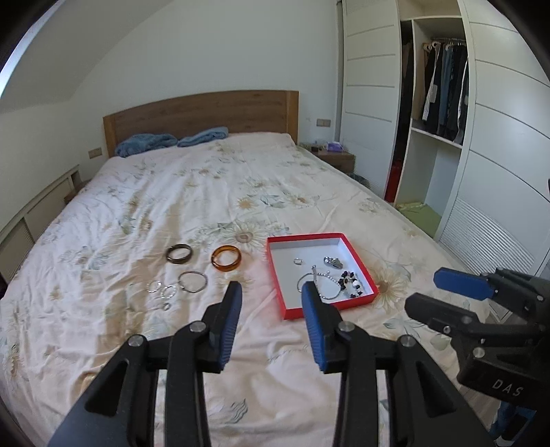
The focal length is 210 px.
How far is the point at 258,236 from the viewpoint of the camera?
0.575 meters

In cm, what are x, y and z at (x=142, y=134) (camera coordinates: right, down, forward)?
(-108.3, -81.0, 137.7)

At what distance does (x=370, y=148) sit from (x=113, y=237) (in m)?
1.931

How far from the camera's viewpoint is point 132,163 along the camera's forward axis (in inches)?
47.87

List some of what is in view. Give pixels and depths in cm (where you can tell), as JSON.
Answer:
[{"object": "wooden headboard", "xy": [206, 113], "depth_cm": 158.3}, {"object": "bed", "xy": [206, 192], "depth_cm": 82.3}, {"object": "open wardrobe", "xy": [443, 86]}]

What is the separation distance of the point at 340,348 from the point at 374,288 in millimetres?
394

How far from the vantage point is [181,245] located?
542 mm

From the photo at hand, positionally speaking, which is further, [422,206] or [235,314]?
[422,206]

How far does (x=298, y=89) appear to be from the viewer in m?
1.720

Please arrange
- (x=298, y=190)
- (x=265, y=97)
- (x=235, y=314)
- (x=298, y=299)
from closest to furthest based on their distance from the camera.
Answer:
(x=235, y=314), (x=298, y=299), (x=298, y=190), (x=265, y=97)

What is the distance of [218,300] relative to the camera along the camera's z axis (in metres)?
0.411

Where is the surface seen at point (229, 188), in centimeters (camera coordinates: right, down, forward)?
(-17.9, -18.1, 85.8)

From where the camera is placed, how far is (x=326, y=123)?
2.014m

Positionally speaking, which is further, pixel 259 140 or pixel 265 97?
pixel 265 97

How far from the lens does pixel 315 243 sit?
54.1cm

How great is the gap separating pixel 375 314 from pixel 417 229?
442 mm

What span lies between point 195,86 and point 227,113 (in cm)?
40.0

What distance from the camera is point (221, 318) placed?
0.085 m
